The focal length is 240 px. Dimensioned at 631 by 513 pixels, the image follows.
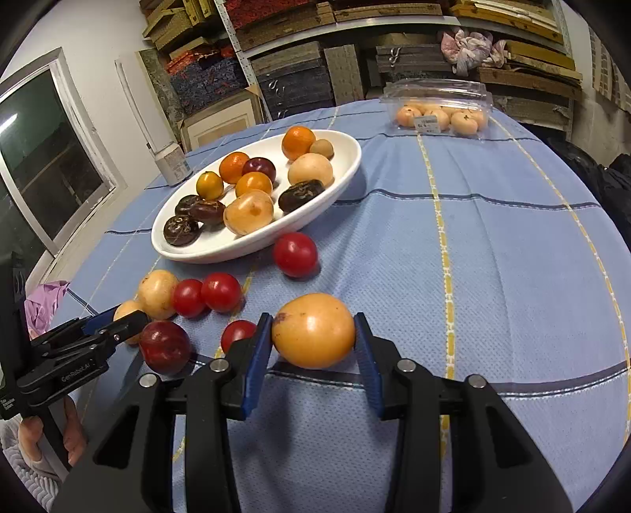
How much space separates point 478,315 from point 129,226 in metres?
0.56

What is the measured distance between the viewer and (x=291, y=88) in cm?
109.8

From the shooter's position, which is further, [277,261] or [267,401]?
[277,261]

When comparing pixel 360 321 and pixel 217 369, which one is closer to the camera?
pixel 217 369

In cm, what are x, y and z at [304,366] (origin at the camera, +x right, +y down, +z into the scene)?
(-0.3, 5.1, 10.9)

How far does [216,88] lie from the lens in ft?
3.86

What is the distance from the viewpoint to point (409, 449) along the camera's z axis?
4.2 centimetres

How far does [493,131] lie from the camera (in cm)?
25.9

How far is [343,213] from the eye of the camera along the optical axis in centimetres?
21.7

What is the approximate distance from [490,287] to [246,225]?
187 mm

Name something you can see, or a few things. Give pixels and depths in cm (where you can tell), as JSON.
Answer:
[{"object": "lilac cloth", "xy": [44, 300]}, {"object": "orange-yellow fruit", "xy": [313, 331], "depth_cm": 10.6}, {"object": "white oval plate", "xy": [347, 158]}]

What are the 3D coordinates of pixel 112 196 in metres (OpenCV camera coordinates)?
(-1.158, -0.369, 1.019)

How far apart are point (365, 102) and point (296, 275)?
492 millimetres

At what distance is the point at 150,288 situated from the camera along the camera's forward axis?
17.1 centimetres

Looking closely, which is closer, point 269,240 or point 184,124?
point 269,240

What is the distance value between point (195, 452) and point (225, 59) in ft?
5.49

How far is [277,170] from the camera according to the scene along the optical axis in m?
0.31

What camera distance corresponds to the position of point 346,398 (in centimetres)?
11.3
